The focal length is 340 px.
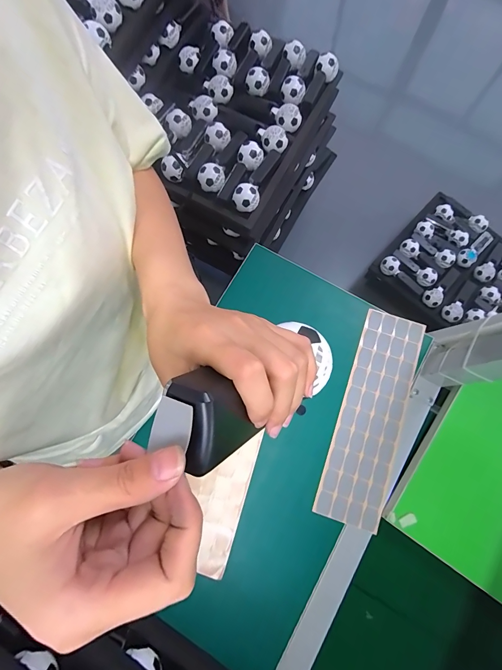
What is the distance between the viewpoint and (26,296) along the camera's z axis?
21.2 centimetres

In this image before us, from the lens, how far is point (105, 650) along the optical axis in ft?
1.326

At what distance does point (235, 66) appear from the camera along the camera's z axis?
35.05 inches

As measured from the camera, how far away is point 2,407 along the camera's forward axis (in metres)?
0.222

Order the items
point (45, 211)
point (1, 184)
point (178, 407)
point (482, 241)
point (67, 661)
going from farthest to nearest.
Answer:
point (482, 241)
point (67, 661)
point (45, 211)
point (1, 184)
point (178, 407)

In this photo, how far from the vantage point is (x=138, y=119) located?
29.1 cm

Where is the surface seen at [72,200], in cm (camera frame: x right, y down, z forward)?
(-11.2, -8.4, 21.2)

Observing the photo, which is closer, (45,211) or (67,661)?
(45,211)

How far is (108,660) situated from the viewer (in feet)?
1.303

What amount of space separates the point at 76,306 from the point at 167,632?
19.43 inches

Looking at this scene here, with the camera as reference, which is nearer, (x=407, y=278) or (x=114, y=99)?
(x=114, y=99)

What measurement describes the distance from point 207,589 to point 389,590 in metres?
0.267

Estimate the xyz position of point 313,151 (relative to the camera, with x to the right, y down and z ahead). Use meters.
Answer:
(0.194, -0.569, 1.047)

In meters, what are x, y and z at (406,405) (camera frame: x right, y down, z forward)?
(0.250, 0.113, 0.543)

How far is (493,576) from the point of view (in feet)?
1.544

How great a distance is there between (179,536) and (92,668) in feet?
1.413

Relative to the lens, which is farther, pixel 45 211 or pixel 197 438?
pixel 45 211

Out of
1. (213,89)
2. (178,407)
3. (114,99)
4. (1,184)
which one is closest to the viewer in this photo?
(178,407)

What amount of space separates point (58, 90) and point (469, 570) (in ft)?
2.249

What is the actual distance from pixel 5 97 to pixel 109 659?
0.552 meters

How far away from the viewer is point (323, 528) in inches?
19.94

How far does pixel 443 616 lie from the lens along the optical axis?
488 millimetres

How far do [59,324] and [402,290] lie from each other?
3.838 feet
